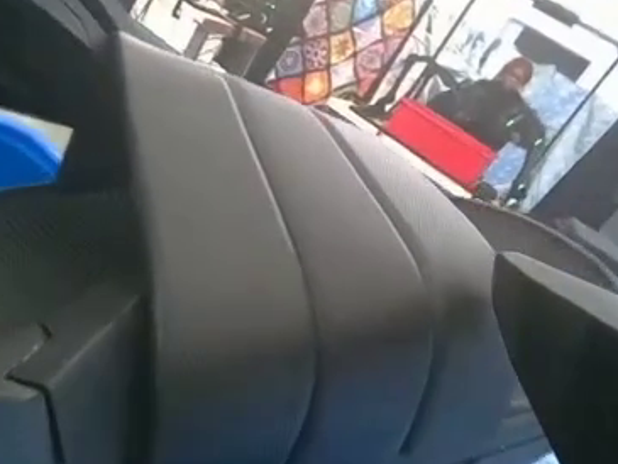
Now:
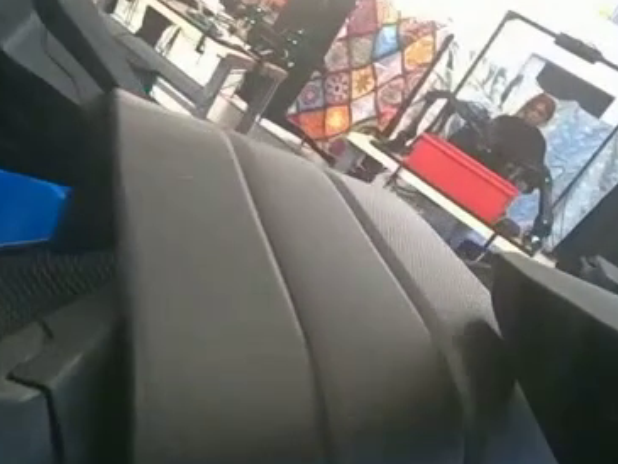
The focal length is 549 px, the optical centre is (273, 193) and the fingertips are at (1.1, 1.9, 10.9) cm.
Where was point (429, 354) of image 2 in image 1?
[420, 298]
